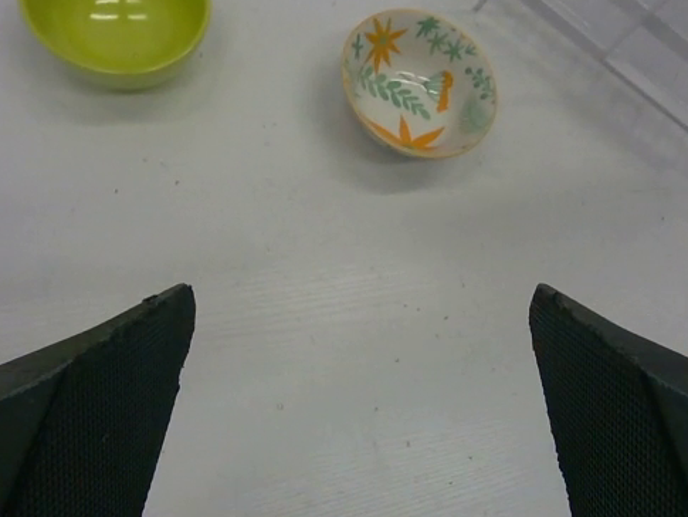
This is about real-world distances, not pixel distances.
d(the point at x=234, y=460, the point at x=631, y=235) = 371 mm
relative depth the point at x=631, y=235 wrt the point at x=234, y=460 = 115 mm
Euclidean distance the point at x=121, y=149 to the point at x=202, y=449 = 204 mm
estimated depth of the point at x=155, y=486 = 341 mm
